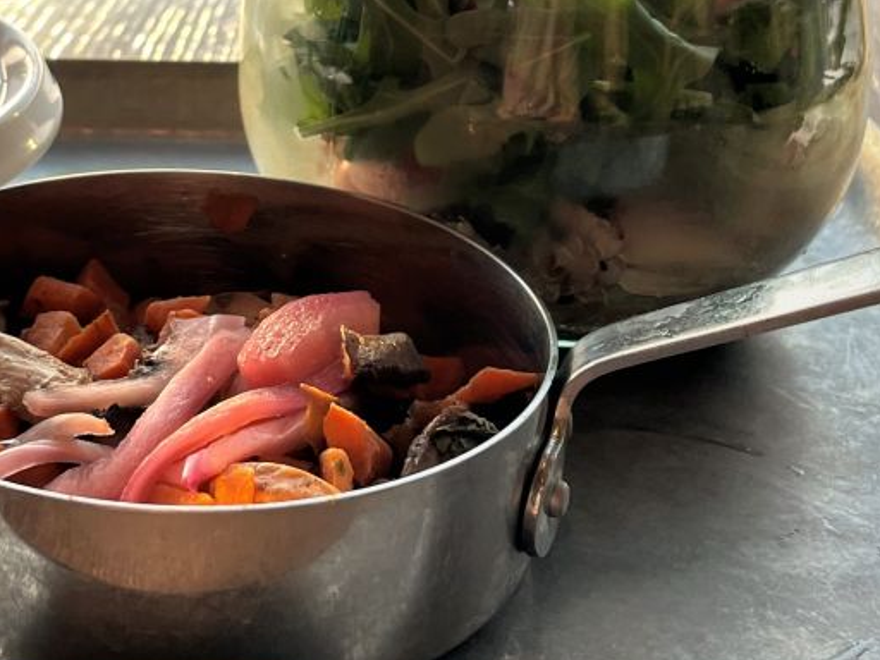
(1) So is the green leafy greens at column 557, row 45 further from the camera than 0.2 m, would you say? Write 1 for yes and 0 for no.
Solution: 1
